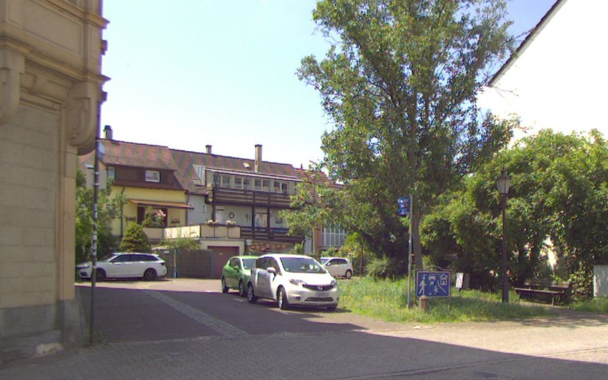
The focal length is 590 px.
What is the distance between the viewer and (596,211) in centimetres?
1811

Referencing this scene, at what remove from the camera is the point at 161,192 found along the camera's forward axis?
4543cm

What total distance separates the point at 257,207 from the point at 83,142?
131ft

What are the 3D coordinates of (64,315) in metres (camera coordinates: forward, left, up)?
(9.07, 3.63, -1.85)

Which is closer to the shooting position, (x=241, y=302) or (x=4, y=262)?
(x=4, y=262)

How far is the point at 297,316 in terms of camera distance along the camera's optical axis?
44.3 ft

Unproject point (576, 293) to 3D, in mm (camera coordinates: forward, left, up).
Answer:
(18322, -8840, -3221)

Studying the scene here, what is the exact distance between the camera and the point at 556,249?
20.0 m

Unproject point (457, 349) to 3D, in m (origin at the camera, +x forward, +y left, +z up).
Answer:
(9.38, -2.54, -2.53)

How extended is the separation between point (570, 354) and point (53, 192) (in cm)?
837

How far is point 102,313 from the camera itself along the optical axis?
13.2m

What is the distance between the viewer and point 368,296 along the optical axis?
17.9 meters

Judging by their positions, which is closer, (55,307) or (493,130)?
(55,307)

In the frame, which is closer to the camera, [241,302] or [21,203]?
[21,203]

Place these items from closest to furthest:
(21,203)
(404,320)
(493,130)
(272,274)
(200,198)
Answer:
1. (21,203)
2. (404,320)
3. (272,274)
4. (493,130)
5. (200,198)

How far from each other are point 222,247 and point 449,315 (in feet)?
88.1

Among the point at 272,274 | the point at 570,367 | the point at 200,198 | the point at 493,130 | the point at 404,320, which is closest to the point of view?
the point at 570,367

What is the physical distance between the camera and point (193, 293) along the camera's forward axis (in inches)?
797

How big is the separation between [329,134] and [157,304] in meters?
6.41

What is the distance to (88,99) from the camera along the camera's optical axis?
30.4 ft

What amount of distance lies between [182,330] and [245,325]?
129 centimetres

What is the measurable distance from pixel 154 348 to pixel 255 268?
358 inches

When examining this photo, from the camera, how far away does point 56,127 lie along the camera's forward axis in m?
9.29
